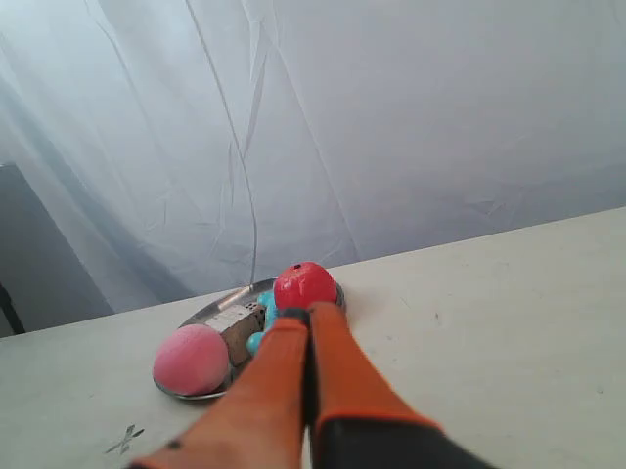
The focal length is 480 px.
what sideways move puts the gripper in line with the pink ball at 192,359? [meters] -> Maybe 0.13 meters left.
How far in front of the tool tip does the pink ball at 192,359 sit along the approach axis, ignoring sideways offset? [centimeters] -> 34 centimeters from the fingertips.
